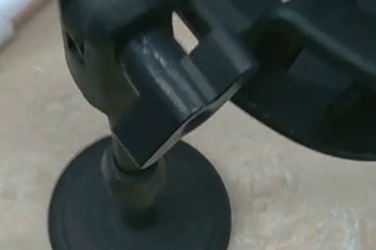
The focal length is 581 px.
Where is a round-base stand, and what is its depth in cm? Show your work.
Pixel: (138, 242)
Edge pixels: (48, 220), (229, 232)
Span in pixels = √((229 − 48)² + (232 − 220)²) = 181 px
Actual span ≈ 10.7 cm
Distance from the camera = focal length × actual span ÷ span in pixels = 581 × 10.7 ÷ 181 = 34.3 cm
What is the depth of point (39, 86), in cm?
37.5
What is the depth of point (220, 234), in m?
0.34
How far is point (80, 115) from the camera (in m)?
0.37
